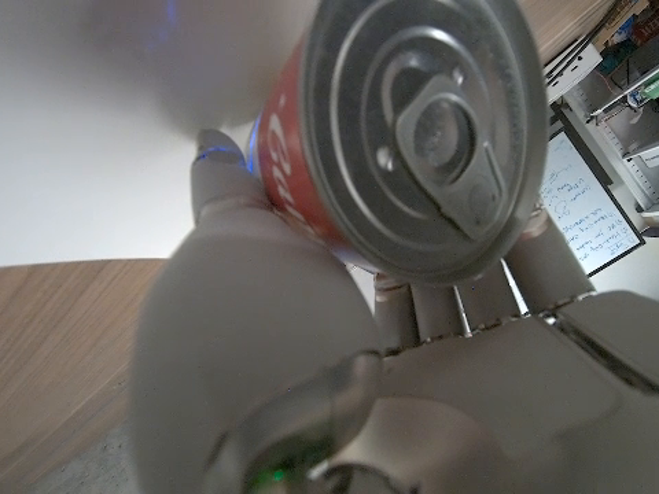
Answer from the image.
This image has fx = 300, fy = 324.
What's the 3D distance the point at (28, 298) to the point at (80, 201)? 4 inches
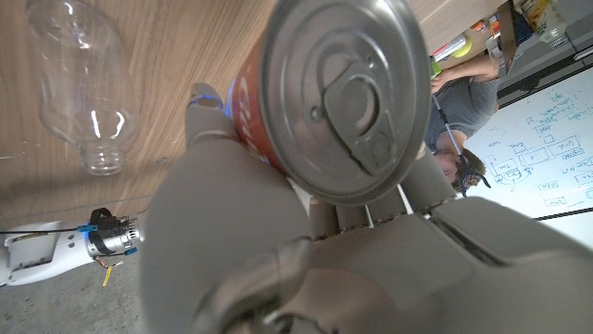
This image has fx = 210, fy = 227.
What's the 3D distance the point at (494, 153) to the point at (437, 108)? 30 inches
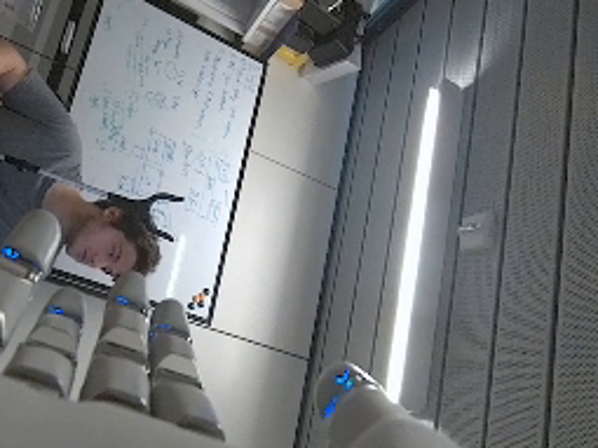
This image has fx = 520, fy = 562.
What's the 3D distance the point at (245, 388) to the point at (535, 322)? 52 inches
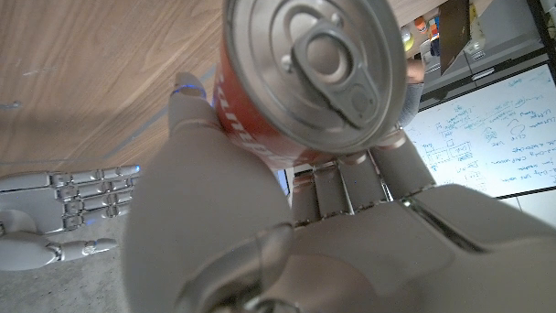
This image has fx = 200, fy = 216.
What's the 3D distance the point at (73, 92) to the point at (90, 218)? 7 inches
